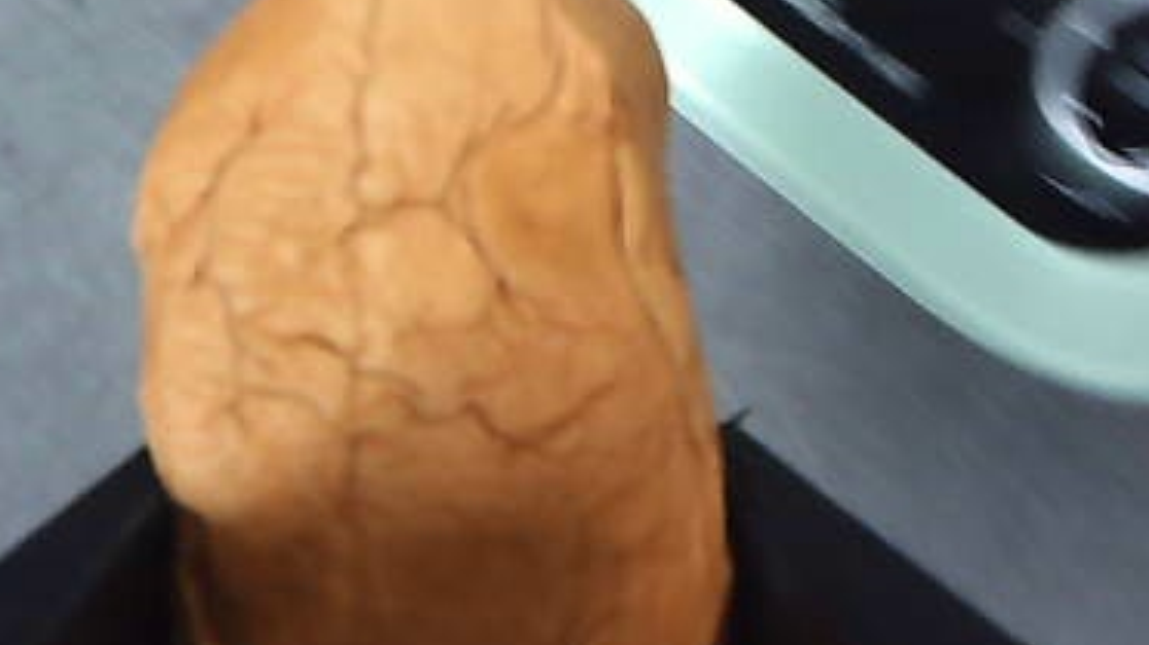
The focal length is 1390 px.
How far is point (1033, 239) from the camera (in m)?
0.23
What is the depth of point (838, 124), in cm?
23.3
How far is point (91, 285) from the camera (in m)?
0.31
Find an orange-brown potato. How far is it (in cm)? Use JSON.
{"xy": [427, 396], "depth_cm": 10.5}
